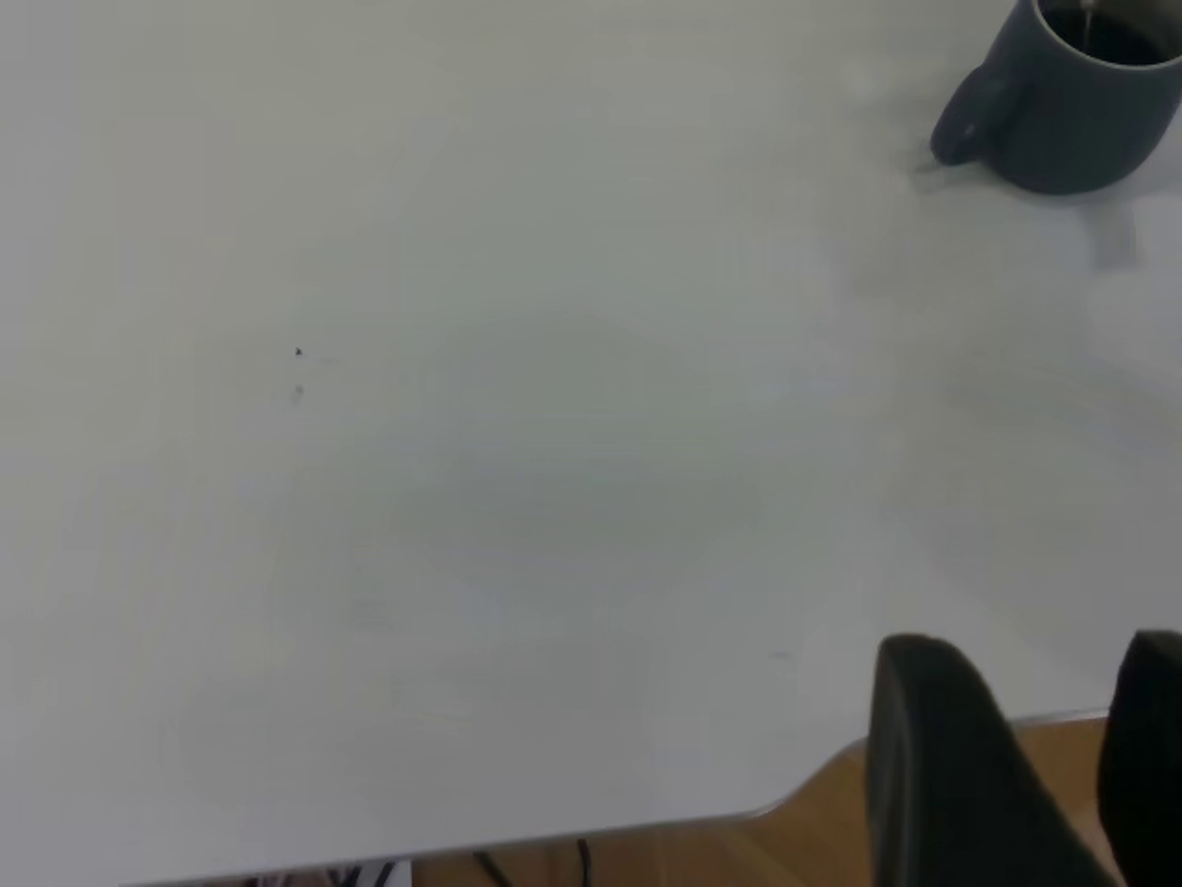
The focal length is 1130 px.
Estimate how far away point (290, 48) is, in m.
0.622
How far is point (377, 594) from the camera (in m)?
0.484
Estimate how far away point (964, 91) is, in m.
0.534
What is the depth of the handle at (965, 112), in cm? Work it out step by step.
Physical span ≈ 2.7 cm
Endpoints: (950, 102), (995, 132)
Span in pixels = √((995 - 950)² + (132 - 102)²) = 54 px
Depth = focal length × physical span / span in pixels = 1130 × 2.7 / 54 = 56.5 cm
